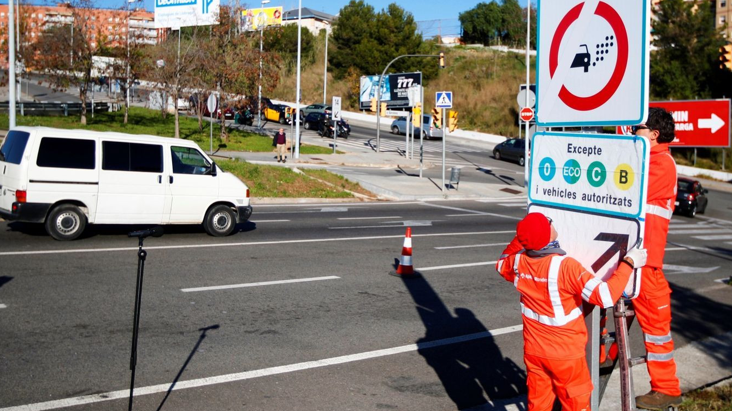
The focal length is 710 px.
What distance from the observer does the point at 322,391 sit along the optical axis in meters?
6.12

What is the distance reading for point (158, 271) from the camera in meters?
10.6

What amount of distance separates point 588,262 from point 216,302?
19.0ft

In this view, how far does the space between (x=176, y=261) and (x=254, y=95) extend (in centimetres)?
2934

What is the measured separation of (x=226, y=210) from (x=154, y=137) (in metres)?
2.02

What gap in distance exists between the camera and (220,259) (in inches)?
463

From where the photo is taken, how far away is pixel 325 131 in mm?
50048

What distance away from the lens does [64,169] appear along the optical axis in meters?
12.6

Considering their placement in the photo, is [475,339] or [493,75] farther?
[493,75]

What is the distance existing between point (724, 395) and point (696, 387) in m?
0.54

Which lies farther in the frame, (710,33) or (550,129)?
(710,33)

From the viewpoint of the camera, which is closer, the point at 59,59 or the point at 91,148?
the point at 91,148

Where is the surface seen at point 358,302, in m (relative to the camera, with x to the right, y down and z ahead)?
(-0.10, 1.27, 9.36)

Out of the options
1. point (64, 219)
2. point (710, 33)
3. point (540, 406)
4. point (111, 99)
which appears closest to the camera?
point (540, 406)

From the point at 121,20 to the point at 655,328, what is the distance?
4255 centimetres

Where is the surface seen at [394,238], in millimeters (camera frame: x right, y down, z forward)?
(618, 705, 15382)

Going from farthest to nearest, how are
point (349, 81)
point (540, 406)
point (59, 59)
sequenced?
point (349, 81) → point (59, 59) → point (540, 406)

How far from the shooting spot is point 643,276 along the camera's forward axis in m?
5.53

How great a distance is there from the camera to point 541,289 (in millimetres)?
4141

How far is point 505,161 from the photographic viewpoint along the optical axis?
4410 cm

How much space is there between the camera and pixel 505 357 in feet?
24.3

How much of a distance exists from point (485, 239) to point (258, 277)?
23.0 feet

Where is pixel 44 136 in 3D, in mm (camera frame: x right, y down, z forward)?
(-5691, -1219, 12496)
